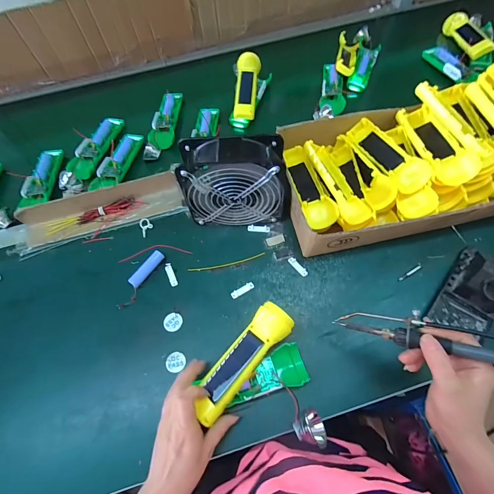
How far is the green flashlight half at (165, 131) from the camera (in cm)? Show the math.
Opposite edges: (172, 92), (155, 160)
Physical size ≈ 14.8 cm
Apparent size = √((172 - 155)² + (160 - 92)²) = 70 px
Focal length ≈ 290 px
Distance = focal length · physical size / apparent size = 290 · 14.8 / 70 = 61.3 cm
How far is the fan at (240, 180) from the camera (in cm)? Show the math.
Opposite edges: (176, 180), (287, 180)
Physical size ≈ 17.1 cm
Apparent size = 287 - 176 = 111 px
Distance = focal length · physical size / apparent size = 290 · 17.1 / 111 = 44.7 cm
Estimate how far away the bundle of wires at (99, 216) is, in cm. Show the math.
Opposite edges: (46, 233), (141, 201)
Physical size ≈ 17.9 cm
Apparent size = √((141 - 46)² + (233 - 201)²) = 100 px
Distance = focal length · physical size / apparent size = 290 · 17.9 / 100 = 51.9 cm
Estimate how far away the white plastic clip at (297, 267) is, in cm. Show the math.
Opposite edges: (289, 257), (306, 275)
Physical size ≈ 4.0 cm
Apparent size = √((306 - 289)² + (275 - 257)²) = 25 px
Distance = focal length · physical size / apparent size = 290 · 4.0 / 25 = 46.4 cm
